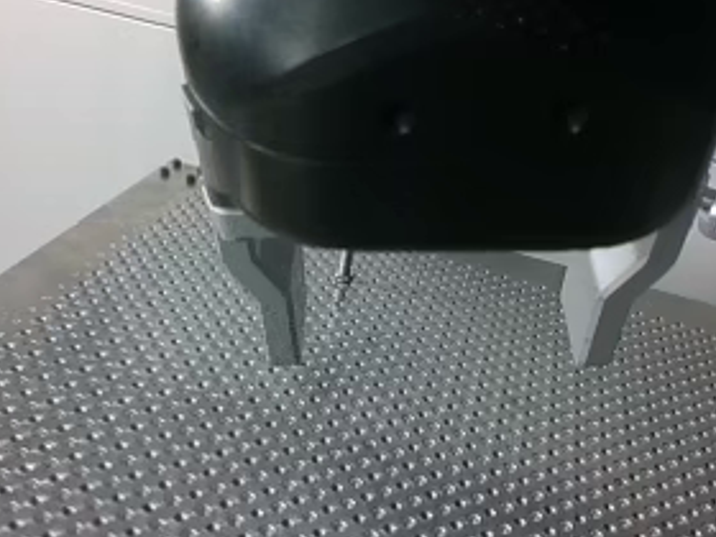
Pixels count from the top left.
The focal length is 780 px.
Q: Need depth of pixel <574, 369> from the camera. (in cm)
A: 66.8
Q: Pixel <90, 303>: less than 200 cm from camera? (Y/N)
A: Y
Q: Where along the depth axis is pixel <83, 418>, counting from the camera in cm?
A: 51.8
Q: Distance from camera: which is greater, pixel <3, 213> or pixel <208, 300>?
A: pixel <3, 213>
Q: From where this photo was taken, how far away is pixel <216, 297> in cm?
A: 67.2
